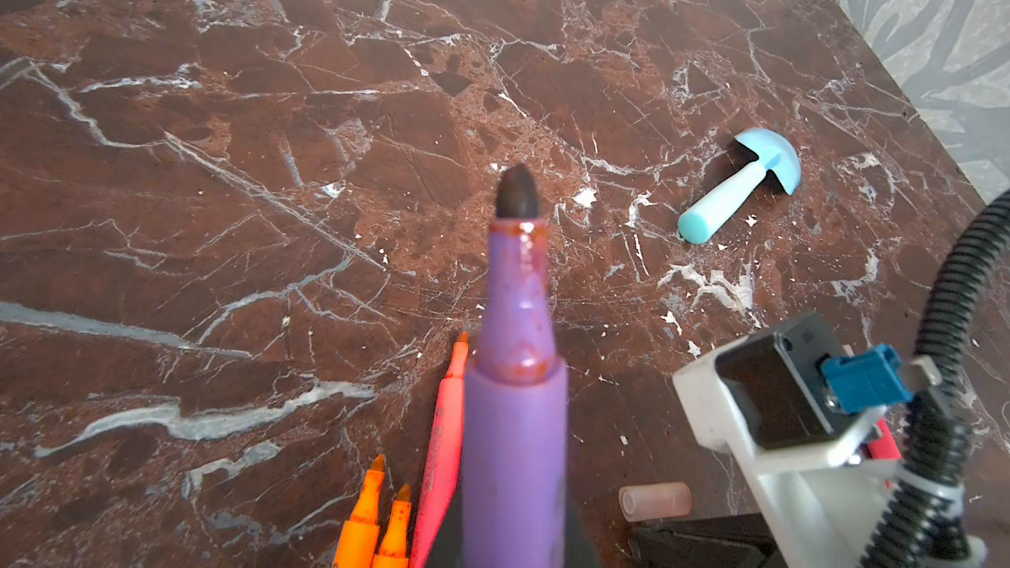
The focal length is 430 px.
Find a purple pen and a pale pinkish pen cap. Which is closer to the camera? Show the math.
Purple pen: pixel (513, 447), depth ~ 5.6 cm
Pale pinkish pen cap: pixel (659, 500), depth ~ 23.6 cm
Compare the depths: 5.6 < 23.6
Closer to the camera: purple pen
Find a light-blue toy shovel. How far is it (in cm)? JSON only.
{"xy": [718, 205], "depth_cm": 32.6}
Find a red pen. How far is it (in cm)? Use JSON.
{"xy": [441, 471], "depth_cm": 19.8}
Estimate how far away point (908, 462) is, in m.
0.113
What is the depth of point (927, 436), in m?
0.110
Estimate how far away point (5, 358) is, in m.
0.178
